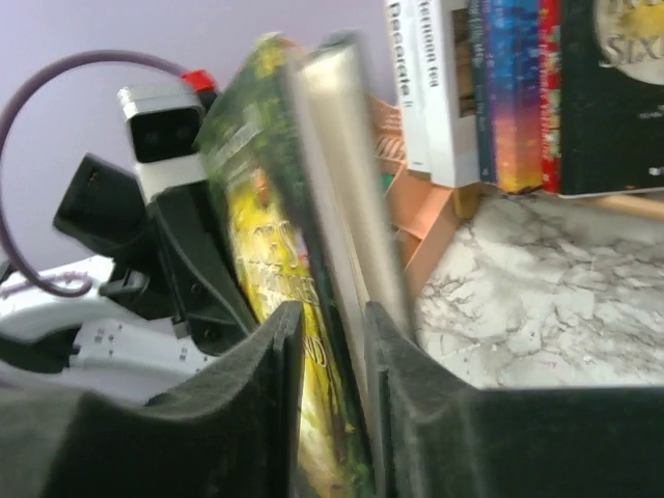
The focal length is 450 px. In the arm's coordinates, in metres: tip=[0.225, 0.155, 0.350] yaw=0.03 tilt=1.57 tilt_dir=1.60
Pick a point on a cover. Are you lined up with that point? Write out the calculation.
Cover: pixel (248, 137)
Spot straight below the gripper: (334, 308)
Gap right in the image ≈ -0.007 m
Gap up in the image ≈ 0.064 m
Image right, in the arm's axes = (cos(yaw), sin(yaw)) = (cos(0.03), sin(0.03)) = (1.000, 0.030)
Image up, in the arm's axes = (-sin(yaw), cos(yaw)) = (-0.030, 1.000)
Move = gap right × image right + gap up × image up = -0.007 × (1.000, 0.030) + 0.064 × (-0.030, 1.000) = (-0.009, 0.064) m
Target = tip + move = (0.225, 0.155) + (-0.009, 0.064) = (0.216, 0.219) m
Distance to move = √((-0.009)² + 0.064²) = 0.065 m
Lined up (within 0.02 m)? 0.065 ≥ 0.02, so no
